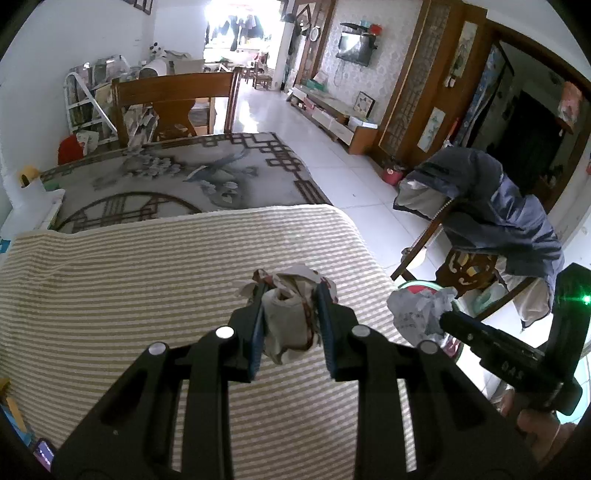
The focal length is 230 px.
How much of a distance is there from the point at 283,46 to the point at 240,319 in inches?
204.45

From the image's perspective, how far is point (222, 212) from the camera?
396 mm

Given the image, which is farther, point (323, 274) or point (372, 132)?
point (372, 132)

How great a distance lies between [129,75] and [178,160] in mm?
1315

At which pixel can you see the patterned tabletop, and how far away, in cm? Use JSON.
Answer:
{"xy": [176, 177], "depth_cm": 44.9}

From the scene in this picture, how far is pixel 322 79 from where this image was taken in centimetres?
312.8

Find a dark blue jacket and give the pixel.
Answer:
(490, 213)

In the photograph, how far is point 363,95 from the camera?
2.474 meters

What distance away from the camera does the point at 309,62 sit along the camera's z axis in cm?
322.8

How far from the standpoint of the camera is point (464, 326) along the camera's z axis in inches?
5.49

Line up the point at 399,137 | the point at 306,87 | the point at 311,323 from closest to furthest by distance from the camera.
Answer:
1. the point at 311,323
2. the point at 399,137
3. the point at 306,87

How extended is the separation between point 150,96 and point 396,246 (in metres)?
1.694

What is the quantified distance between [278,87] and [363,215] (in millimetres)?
3933

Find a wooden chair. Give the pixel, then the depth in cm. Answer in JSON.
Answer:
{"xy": [173, 107], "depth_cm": 54.7}

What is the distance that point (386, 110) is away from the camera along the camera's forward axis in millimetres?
2196

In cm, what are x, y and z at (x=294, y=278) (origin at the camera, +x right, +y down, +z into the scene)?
(0.0, 2.5, 12.1)

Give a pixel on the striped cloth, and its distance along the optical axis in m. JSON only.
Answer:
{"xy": [130, 294], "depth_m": 0.252}

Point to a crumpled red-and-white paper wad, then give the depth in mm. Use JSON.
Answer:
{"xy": [289, 318], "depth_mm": 101}

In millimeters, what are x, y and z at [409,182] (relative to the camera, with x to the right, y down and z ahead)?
(380, -161, 672)

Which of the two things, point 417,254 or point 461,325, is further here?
point 417,254

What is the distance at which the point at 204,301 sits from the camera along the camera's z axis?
11.00 inches

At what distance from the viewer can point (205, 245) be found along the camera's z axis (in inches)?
13.47
